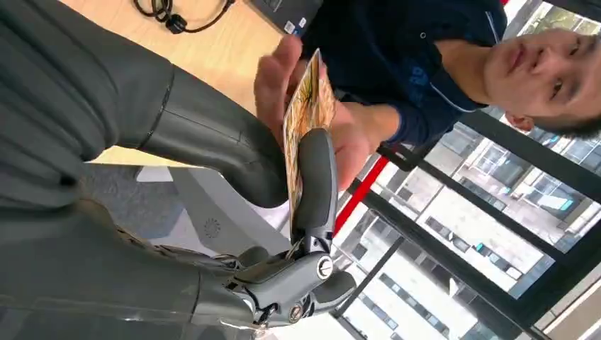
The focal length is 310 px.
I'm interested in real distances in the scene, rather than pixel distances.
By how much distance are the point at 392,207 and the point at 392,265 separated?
0.733m

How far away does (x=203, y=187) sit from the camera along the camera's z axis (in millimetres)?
1321

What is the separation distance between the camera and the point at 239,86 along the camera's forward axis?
54.1cm

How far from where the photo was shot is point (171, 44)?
0.397 m

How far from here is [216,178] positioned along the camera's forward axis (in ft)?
4.753

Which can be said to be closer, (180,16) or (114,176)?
(180,16)

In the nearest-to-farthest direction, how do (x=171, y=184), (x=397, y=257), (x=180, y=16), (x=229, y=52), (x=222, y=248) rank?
(x=180, y=16) < (x=229, y=52) < (x=222, y=248) < (x=171, y=184) < (x=397, y=257)

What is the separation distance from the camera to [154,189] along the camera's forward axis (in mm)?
1578

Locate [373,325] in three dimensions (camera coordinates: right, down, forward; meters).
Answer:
(0.764, 1.629, 3.239)

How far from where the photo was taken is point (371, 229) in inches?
130.32

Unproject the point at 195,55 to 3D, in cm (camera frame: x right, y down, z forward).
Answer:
(-15.0, -16.6, 43.3)

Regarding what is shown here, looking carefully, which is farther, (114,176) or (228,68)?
(114,176)

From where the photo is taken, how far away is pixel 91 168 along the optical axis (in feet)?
4.027

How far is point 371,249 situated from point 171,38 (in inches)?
127.08

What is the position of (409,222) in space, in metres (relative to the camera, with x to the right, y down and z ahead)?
(0.986, 0.451, 2.773)

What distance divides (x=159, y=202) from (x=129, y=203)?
0.175 meters

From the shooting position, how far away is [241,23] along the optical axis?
0.460 meters

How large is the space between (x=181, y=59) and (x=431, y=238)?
271.9cm

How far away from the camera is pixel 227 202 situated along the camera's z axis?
4.346 feet

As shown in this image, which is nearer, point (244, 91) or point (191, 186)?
point (244, 91)

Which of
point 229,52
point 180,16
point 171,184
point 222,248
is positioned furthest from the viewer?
point 171,184

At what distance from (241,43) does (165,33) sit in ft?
0.430

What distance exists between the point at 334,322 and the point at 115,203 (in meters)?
2.497
